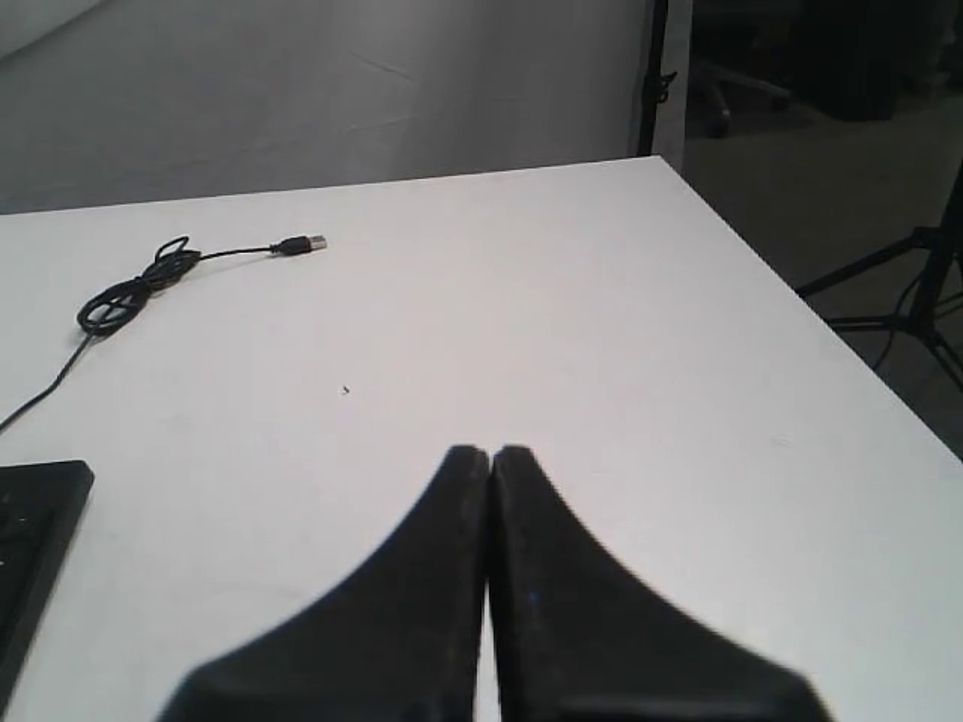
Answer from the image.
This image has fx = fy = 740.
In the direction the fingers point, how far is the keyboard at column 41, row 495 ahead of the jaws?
Approx. 0.191 metres
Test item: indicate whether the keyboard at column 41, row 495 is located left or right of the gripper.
Left
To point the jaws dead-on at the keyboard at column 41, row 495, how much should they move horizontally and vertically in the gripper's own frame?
0.197 metres to the left and 0.113 metres down
